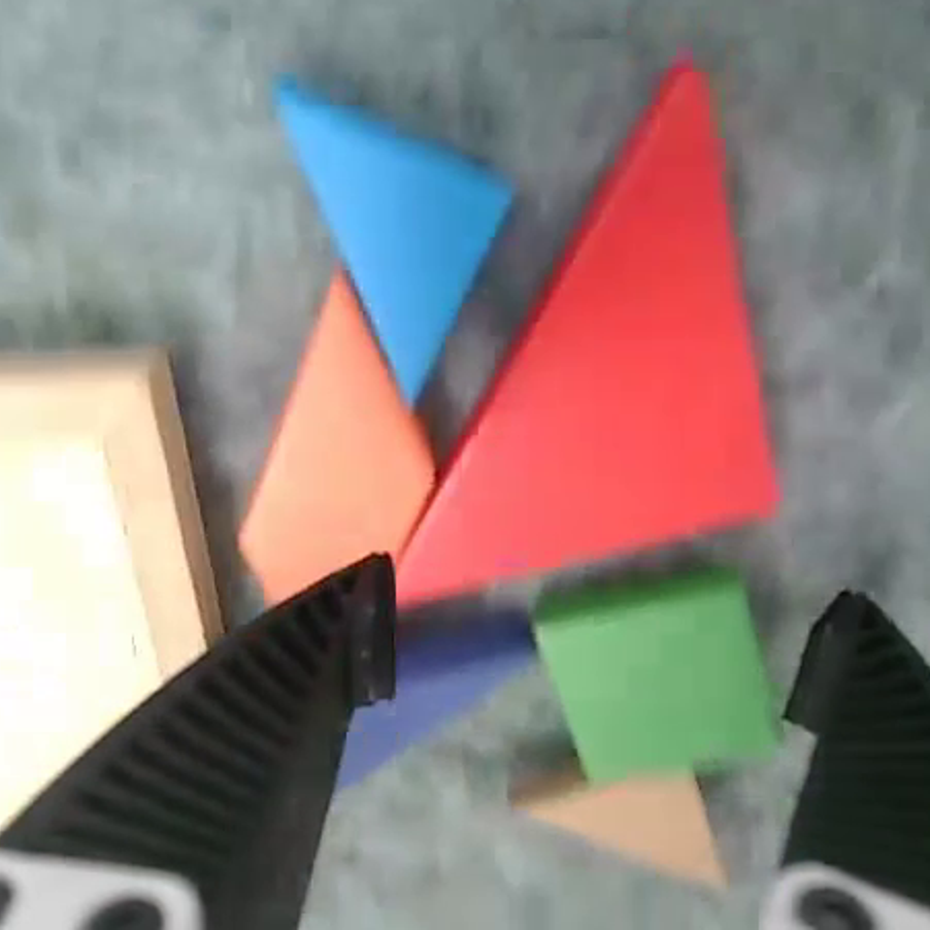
Query: If the large red triangle at pixel column 615, row 382 stays put, which way does the blue triangle at pixel column 399, row 219 go to reach it, right or left? Return JSON.
Result: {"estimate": "right"}
Query: quick one: in the image, would the green square at pixel column 660, row 671 go down or up to get to the blue triangle at pixel column 399, row 219? Return JSON.
Result: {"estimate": "up"}
Query: With the blue triangle at pixel column 399, row 219 as reference, answer right or left: where is the tan triangle at pixel column 636, row 817 in the image? Return JSON.
Result: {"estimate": "right"}
Query: To end up at the blue triangle at pixel column 399, row 219, should the green square at pixel column 660, row 671 be nudged left or right? Return JSON.
Result: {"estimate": "left"}
Query: To reach the large red triangle at pixel column 615, row 382, which vertical direction in the picture must the green square at pixel column 660, row 671 travel? Return JSON.
Result: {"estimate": "up"}
Query: With the gripper fingers opening to 5 centimeters, is the green square at pixel column 660, row 671 narrow enough to fit between them? Return JSON.
Result: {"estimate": true}
